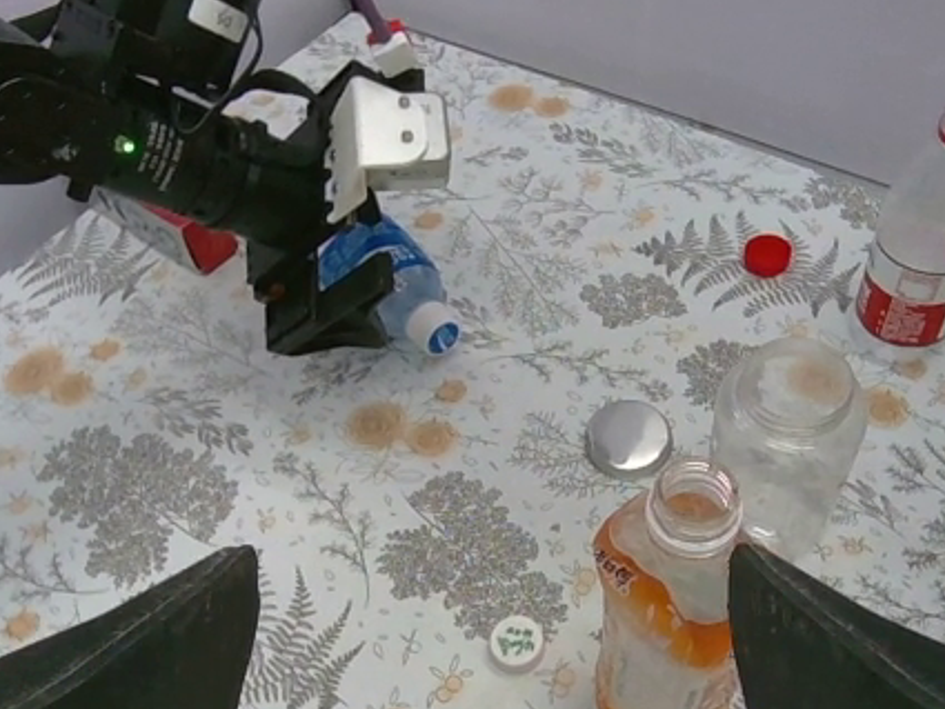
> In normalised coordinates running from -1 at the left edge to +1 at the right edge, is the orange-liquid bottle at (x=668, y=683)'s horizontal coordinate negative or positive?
positive
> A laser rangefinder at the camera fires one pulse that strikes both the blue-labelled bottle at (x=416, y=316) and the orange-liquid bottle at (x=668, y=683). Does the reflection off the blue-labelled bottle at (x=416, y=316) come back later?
yes
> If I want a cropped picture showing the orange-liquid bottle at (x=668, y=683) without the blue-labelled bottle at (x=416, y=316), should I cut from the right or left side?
left
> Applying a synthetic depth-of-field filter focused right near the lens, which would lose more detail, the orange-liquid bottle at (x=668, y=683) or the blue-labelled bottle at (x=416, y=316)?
the blue-labelled bottle
